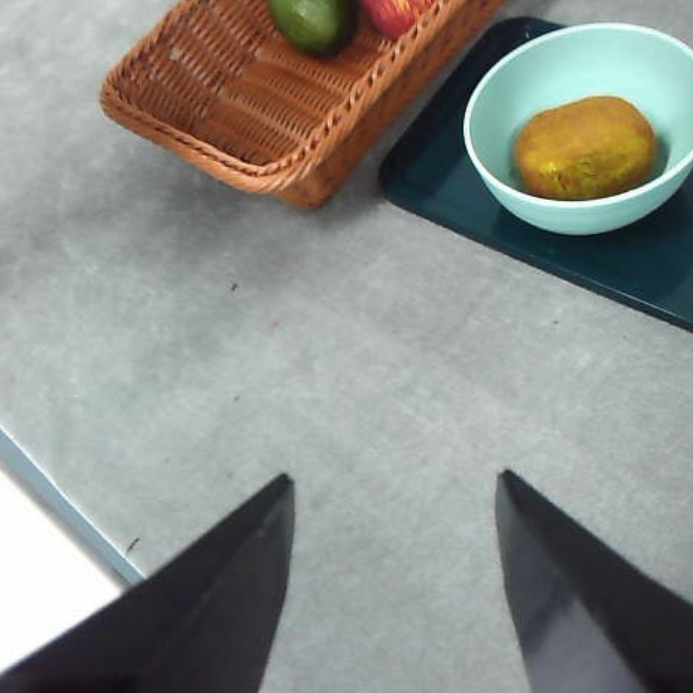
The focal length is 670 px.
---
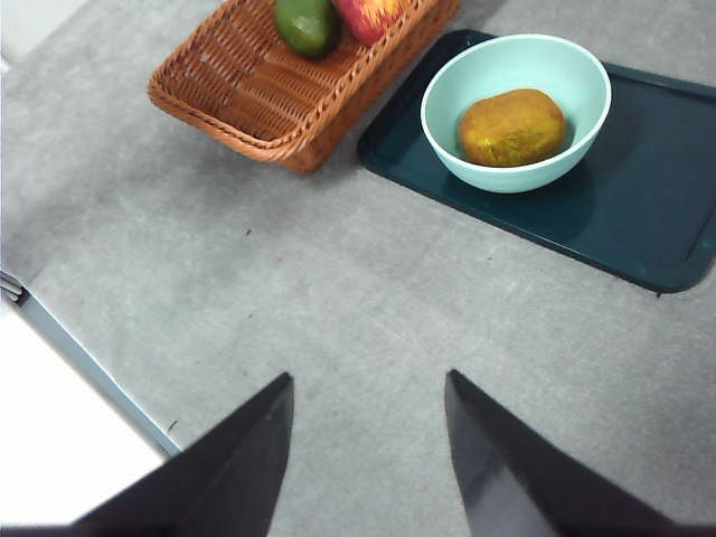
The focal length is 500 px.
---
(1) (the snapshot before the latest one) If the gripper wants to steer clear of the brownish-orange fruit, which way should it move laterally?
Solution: left
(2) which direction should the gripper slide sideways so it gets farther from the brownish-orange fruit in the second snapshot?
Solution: left
